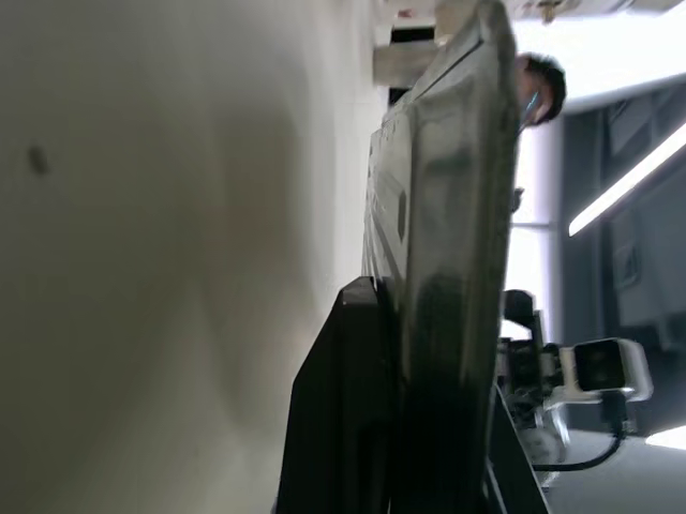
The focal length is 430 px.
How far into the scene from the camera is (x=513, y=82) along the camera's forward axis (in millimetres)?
48

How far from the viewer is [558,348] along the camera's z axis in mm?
401

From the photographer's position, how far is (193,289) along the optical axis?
0.095m

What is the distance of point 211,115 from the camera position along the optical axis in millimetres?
102

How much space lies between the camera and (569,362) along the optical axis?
0.390 m

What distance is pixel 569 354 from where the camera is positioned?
15.46 inches

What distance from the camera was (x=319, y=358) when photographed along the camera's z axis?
0.069 m
